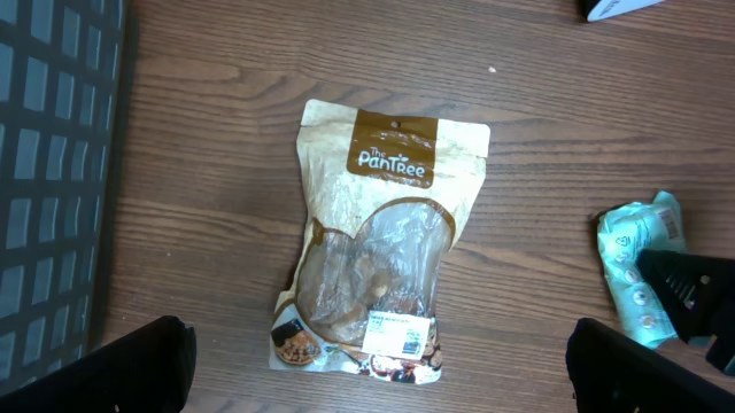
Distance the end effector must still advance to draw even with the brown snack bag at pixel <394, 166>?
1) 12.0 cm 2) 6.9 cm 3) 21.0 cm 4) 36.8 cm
3) 21.0 cm
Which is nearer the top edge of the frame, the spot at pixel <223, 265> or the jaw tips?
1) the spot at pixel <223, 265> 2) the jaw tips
1) the spot at pixel <223, 265>
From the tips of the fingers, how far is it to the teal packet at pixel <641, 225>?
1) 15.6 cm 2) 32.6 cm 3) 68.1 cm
2) 32.6 cm
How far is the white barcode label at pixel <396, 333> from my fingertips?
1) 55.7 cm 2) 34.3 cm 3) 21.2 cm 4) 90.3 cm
3) 21.2 cm
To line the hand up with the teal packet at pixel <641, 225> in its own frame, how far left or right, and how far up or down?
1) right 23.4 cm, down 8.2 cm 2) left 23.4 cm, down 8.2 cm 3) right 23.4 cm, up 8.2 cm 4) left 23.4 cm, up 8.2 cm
1) right 23.4 cm, down 8.2 cm
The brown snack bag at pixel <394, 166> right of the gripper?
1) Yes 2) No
1) Yes
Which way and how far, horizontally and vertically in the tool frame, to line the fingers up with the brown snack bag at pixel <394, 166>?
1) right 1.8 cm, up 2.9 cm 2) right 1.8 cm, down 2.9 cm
2) right 1.8 cm, down 2.9 cm
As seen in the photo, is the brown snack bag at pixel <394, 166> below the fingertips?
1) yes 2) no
2) no
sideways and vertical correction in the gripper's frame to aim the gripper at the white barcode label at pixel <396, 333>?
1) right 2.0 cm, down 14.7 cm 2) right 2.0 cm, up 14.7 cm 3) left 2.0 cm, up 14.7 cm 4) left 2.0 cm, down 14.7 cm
1) right 2.0 cm, down 14.7 cm
